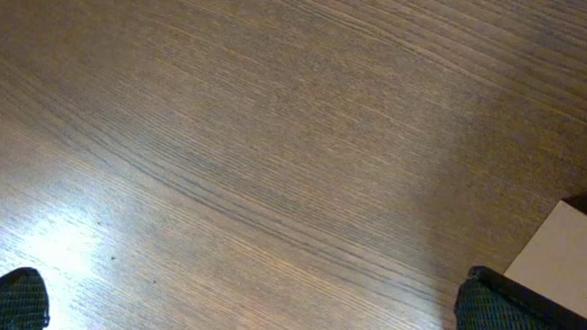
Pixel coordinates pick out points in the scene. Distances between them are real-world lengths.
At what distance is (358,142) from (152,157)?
0.162 metres

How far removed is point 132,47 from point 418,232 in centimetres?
25.5

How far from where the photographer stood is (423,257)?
0.318 m

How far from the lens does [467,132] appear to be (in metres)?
0.295

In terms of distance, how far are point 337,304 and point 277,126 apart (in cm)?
14.5

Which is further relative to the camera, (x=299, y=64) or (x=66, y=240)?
(x=66, y=240)

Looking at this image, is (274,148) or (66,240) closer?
(274,148)

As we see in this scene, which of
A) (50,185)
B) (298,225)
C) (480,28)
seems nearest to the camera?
(480,28)

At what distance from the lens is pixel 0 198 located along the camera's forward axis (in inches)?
14.49

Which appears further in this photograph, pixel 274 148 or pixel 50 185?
pixel 50 185

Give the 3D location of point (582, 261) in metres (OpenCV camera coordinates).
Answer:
(0.158, 0.052, 0.248)

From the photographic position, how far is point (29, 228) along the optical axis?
1.214ft

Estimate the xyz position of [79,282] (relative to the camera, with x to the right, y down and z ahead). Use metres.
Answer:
(-0.192, 0.105, 0.373)

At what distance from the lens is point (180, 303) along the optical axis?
360 mm

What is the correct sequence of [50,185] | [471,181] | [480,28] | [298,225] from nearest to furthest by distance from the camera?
[480,28]
[471,181]
[298,225]
[50,185]

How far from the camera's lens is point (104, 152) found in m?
0.341

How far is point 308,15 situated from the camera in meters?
0.293

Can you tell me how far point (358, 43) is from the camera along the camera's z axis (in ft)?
0.959

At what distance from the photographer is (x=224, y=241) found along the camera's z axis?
0.341 m

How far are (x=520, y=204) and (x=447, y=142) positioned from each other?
0.064m

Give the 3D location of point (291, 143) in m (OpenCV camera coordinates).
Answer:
(-0.002, -0.016, 0.315)

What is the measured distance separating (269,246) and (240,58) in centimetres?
14.6

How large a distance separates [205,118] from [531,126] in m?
0.225
